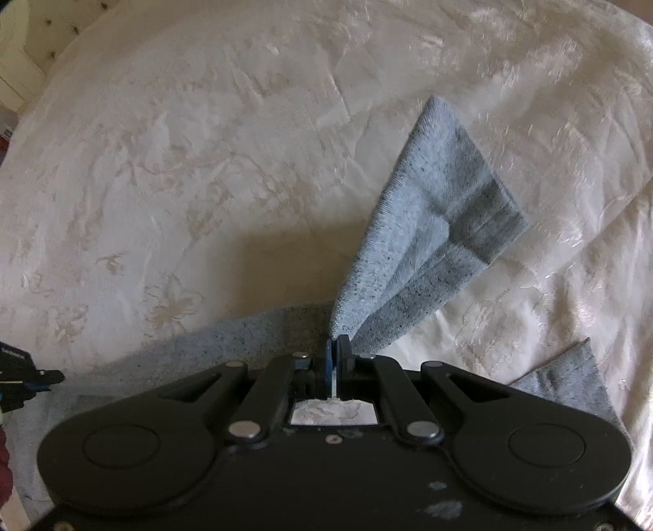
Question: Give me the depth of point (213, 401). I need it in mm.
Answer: Somewhere near 67 mm.

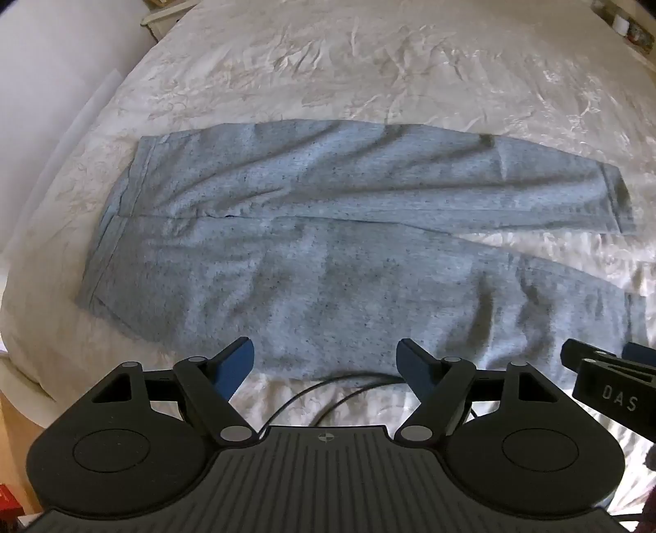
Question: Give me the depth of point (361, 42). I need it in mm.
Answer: Somewhere near 492 mm.

